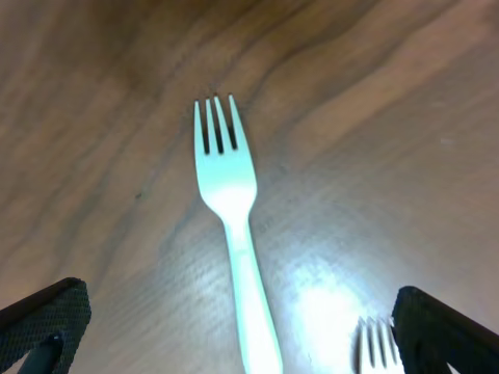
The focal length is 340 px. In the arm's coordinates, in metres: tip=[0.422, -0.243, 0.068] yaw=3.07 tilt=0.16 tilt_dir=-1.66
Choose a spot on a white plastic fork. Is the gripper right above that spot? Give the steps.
White plastic fork: at (226, 172)
Where the gripper would land: (238, 219)
Offset right in the picture ≈ -0.006 m
Offset up in the picture ≈ 0.024 m
Picture right, in the arm's axes = (cos(yaw), sin(yaw)) = (cos(3.07), sin(3.07)) = (-0.997, 0.072)
Picture up, in the arm's axes = (-sin(yaw), cos(yaw)) = (-0.072, -0.997)
Move = offset right × picture right + offset up × picture up = -0.006 × (-0.997, 0.072) + 0.024 × (-0.072, -0.997) = (0.004, -0.024) m
Target = tip + move = (0.422, -0.243) + (0.004, -0.024) = (0.426, -0.267) m
Length of the move = √(0.004² + (-0.024)²) = 0.024 m
Lined up (within 0.02 m)? 0.024 ≥ 0.02, so no
